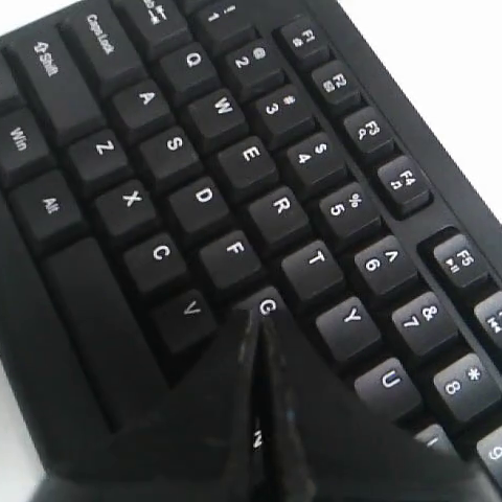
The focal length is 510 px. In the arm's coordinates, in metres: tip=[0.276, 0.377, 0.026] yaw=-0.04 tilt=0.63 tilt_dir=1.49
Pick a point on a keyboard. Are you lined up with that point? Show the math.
Keyboard: pixel (165, 164)
Spot straight below the gripper: (254, 374)
Error right in the picture: about -0.027 m
Error up in the picture: about 0.059 m
Picture right, in the arm's axes = (cos(yaw), sin(yaw)) = (cos(-0.04), sin(-0.04)) = (0.999, -0.040)
Picture up, in the arm's axes = (-sin(yaw), cos(yaw)) = (0.040, 0.999)
Move = error right * picture right + error up * picture up = -0.027 * (0.999, -0.040) + 0.059 * (0.040, 0.999) = (-0.025, 0.060) m
New position = tip + move = (0.276, 0.377) + (-0.025, 0.060) = (0.251, 0.437) m
Distance to move = sqrt((-0.025)^2 + 0.060^2) = 0.065 m
Lined up (within 0.02 m)? 0.065 >= 0.02, so no
